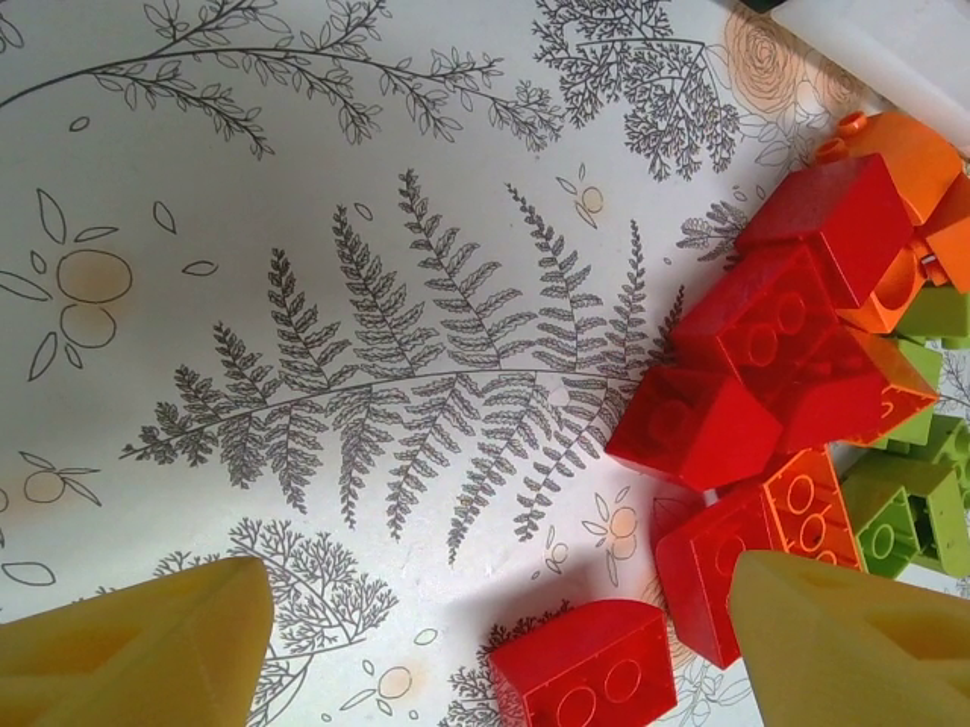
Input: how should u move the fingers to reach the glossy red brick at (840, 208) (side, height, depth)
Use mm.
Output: That's 103 mm right, 37 mm up and 109 mm forward.
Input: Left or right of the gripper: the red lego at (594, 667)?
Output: Pretty sure it's right.
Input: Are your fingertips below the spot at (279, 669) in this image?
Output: No.
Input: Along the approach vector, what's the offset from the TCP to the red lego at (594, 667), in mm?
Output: Something like 37 mm.
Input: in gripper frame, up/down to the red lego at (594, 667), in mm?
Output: Target offset 70 mm down.
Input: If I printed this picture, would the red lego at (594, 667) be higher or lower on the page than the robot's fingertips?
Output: The red lego at (594, 667) is lower in the picture.
